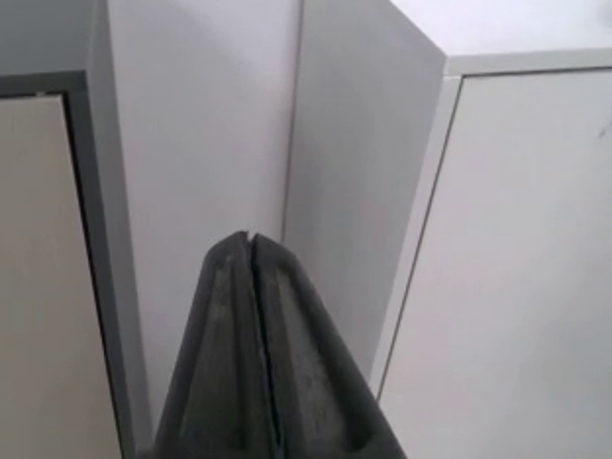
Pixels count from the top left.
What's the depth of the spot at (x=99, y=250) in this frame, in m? Depth: 0.374 meters.
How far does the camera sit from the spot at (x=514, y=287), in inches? Looks like 18.6 inches.
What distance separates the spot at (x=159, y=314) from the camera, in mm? 787 millimeters.
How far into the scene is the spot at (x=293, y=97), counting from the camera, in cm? About 64.9 centimeters.
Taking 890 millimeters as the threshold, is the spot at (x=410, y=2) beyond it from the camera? no
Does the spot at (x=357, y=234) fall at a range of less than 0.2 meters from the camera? no
